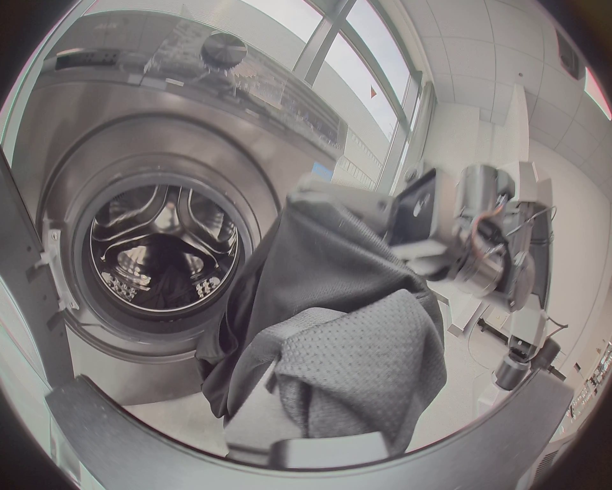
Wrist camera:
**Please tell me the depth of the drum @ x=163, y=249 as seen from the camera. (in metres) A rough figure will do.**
Roughly 0.42 metres.

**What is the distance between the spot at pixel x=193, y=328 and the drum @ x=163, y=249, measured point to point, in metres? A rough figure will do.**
roughly 0.30 metres

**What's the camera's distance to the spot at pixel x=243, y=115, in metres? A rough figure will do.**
Around 0.18 metres.

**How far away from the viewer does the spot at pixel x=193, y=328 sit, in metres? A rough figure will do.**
Roughly 0.28 metres.

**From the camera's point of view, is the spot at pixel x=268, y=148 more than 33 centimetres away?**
no

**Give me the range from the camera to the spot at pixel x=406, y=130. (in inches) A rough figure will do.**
66 inches.

